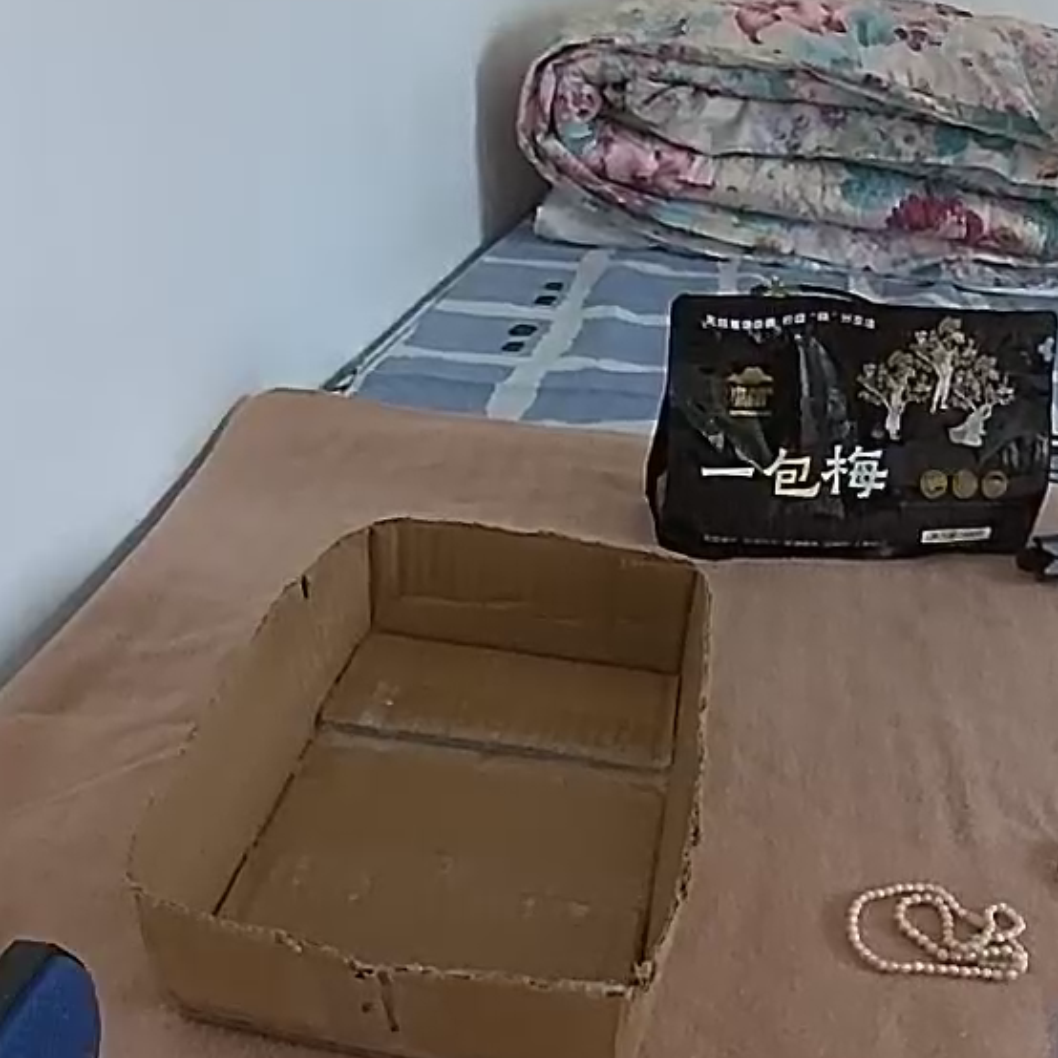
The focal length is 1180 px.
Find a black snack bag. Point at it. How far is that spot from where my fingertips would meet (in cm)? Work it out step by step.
Where the fingertips would meet: pixel (567, 931), depth ≈ 13.1 cm
Black snack bag: pixel (825, 424), depth ≈ 64.7 cm
Ahead = object depth - fingertip depth = 64.7 - 13.1 = 51.6 cm
Right of the fingertips ≈ 14.5 cm
Down from the fingertips ≈ -14.7 cm
Distance = sqrt(ahead^2 + right^2 + down^2) = sqrt(51.6^2 + 14.5^2 + (-14.7)^2) = 55.6 cm
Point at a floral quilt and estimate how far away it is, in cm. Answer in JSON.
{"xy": [856, 132], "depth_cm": 123.4}
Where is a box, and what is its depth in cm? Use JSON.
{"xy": [423, 831], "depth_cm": 45.7}
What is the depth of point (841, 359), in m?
0.634
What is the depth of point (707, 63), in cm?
119.7
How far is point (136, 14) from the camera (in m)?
0.568
